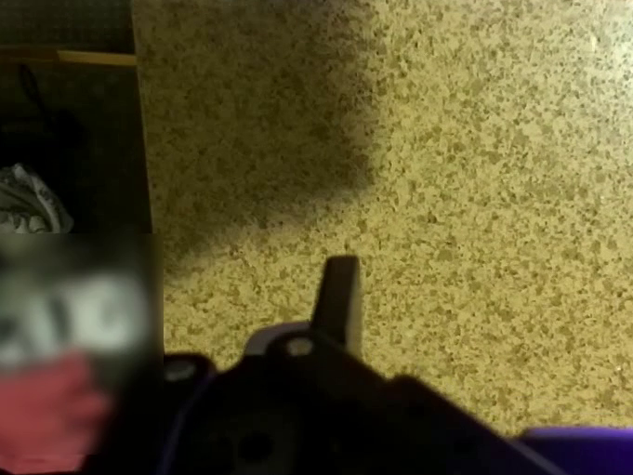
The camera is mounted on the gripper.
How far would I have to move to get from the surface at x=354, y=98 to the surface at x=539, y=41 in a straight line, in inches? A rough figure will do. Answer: 5 in
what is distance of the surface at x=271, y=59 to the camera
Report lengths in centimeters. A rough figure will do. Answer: 46 cm
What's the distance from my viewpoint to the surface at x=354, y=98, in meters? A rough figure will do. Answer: 0.46 m
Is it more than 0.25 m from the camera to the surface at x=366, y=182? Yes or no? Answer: yes
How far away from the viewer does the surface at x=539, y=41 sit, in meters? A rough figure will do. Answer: 0.42 m
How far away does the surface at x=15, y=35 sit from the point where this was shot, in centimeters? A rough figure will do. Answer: 135 cm
